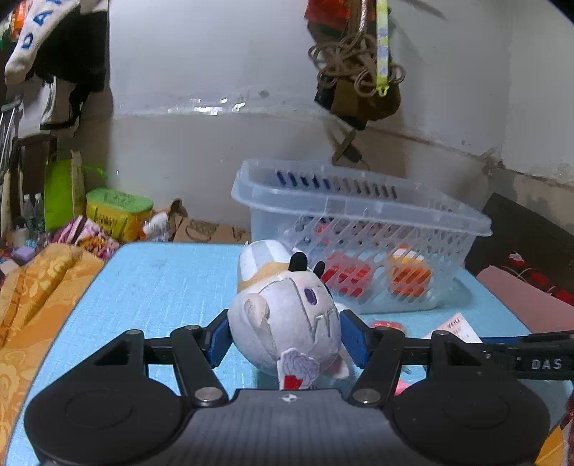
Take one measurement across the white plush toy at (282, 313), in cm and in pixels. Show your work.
Real size ≈ 5.0 cm
Endpoints: (229, 324), (334, 304)
Apparent size = √((334 − 229)² + (324 − 304)²) = 107 px
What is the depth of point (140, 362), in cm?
6.9
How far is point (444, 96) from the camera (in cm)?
87.8
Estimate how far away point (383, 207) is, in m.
0.205
